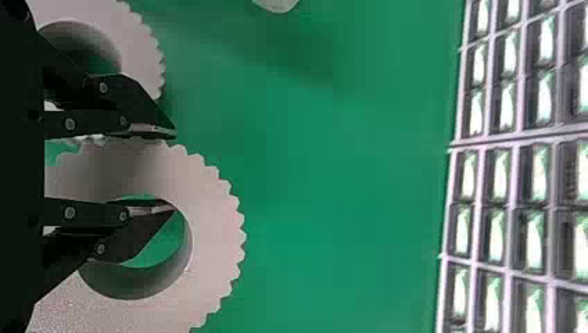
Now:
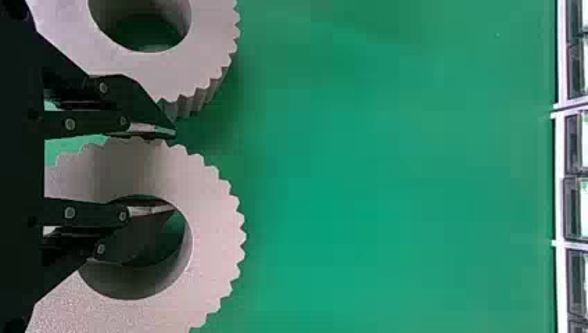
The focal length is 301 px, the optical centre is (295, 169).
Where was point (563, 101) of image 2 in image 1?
[457, 140]
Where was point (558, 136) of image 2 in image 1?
[451, 168]
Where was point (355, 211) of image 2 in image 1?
[266, 225]
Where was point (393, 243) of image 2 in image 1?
[298, 253]
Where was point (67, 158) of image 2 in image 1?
moved
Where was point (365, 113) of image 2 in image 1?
[282, 142]
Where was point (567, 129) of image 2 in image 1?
[459, 163]
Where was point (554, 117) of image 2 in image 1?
[449, 152]
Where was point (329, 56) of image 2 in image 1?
[254, 93]
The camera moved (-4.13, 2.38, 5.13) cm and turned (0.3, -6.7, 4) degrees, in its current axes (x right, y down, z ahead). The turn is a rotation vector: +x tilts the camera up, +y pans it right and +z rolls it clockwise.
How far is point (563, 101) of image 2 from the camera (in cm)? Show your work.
In image 1: (457, 140)
Lens distortion: small
With the camera's turn undone = (457, 140) rotated by (-0.3, 6.7, -4) degrees = (503, 126)
Disparity in x = 503 - 563 = -60 px
Pixels from centre = 503 - 295 = 208 px
Depth = (focal length × move right - pixels from centre × move ahead) / disparity = (301 × (-4.13) - 208 × 5.13) / (-60) = (-1243.13 - 1067.04) / (-60) = -2310.17 / (-60) = 38.5 cm
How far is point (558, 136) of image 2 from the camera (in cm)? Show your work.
In image 1: (451, 168)
Lens distortion: small
With the camera's turn undone = (451, 168) rotated by (-0.3, 6.7, -4) degrees = (498, 157)
Disparity in x = 498 - 558 = -60 px
Pixels from centre = 498 - 295 = 203 px
Depth = (focal length × move right - pixels from centre × move ahead) / disparity = (301 × (-4.13) - 203 × 5.13) / (-60) = (-1243.13 - 1041.39) / (-60) = -2284.52 / (-60) = 38.1 cm
